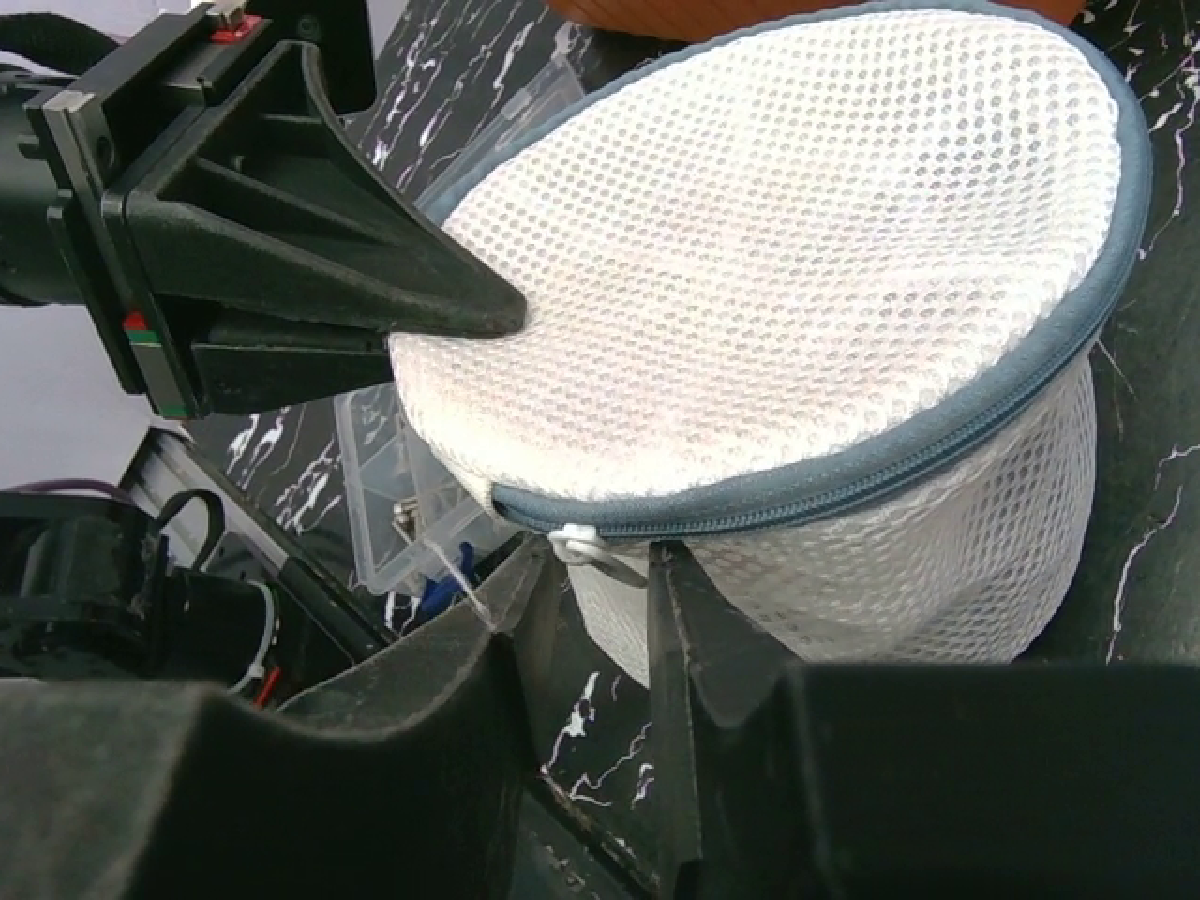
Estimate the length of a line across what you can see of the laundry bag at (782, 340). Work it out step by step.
True size ≈ 13.6 cm
Endpoints: (393, 362), (1102, 322)
Size in the image = sqrt((1102 - 393)^2 + (362 - 322)^2) = 710 px
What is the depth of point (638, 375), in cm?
16.2
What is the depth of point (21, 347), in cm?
59.6
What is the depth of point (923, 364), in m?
0.135
